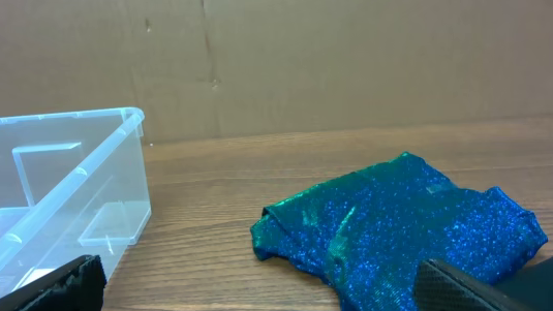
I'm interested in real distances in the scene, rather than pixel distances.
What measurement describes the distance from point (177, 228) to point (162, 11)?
38.1 cm

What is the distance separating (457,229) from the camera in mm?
318

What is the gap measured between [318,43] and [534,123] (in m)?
0.407

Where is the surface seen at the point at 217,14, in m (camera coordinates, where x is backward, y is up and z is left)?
(-0.570, 0.243, 0.102)

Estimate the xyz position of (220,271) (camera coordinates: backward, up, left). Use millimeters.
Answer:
(-343, -119, 58)

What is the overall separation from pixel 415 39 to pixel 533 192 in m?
0.309

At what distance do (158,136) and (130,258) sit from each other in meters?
0.339

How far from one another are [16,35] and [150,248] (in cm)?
49.7

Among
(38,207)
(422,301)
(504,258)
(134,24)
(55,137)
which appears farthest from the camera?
(134,24)

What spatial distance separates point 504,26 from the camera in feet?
1.939

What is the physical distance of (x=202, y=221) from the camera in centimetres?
41.8

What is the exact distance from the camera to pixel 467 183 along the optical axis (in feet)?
1.503

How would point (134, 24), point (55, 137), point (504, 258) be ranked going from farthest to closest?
point (134, 24) → point (55, 137) → point (504, 258)

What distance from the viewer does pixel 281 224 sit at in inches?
13.87

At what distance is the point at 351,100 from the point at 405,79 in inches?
4.05

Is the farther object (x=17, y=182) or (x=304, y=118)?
(x=304, y=118)

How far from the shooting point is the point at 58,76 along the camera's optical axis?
60.4 centimetres

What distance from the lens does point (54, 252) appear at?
0.762ft

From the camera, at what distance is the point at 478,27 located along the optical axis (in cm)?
59.1

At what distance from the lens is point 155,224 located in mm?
417

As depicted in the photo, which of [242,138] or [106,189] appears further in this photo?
[242,138]

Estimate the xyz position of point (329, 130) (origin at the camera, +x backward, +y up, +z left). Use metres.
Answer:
(-0.648, 0.048, -0.099)

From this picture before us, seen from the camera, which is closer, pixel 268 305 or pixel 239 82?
pixel 268 305
